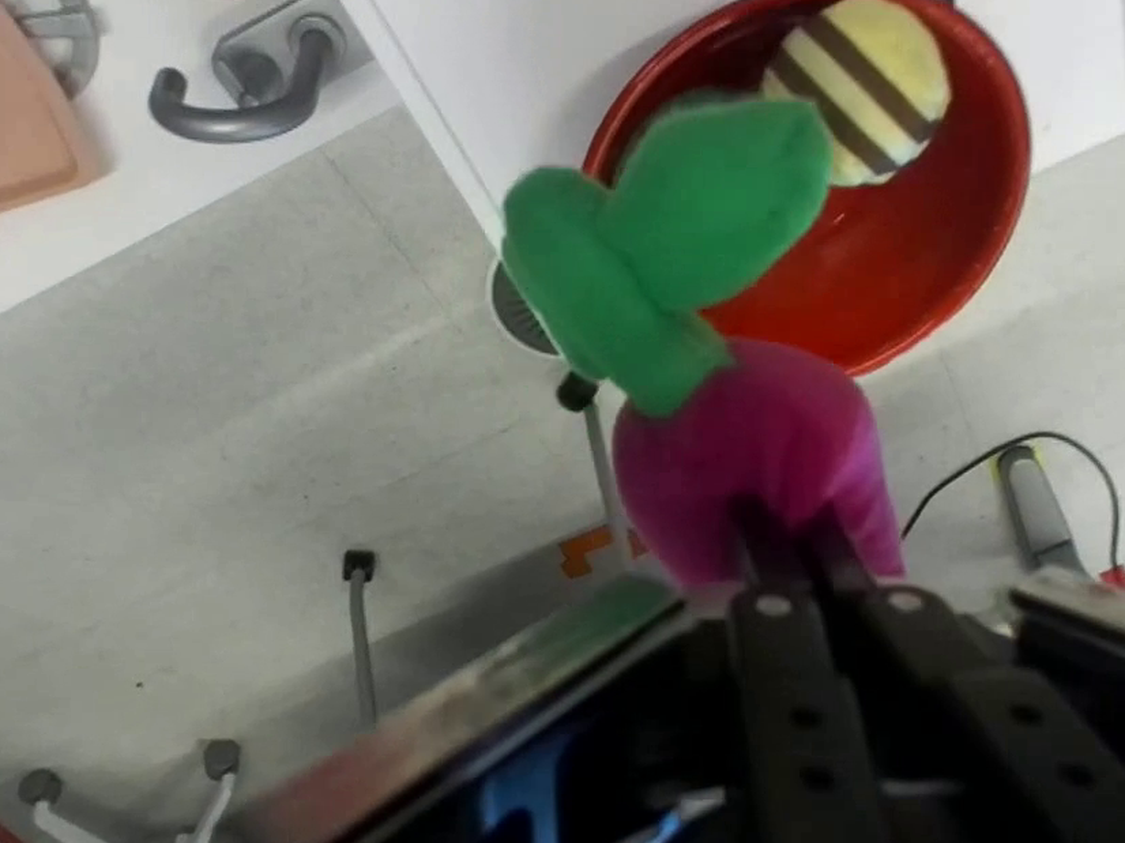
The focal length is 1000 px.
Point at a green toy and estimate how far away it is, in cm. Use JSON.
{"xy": [631, 255], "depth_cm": 15.6}
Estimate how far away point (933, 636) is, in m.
0.120
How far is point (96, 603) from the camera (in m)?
1.681
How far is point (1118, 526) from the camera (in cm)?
177.7
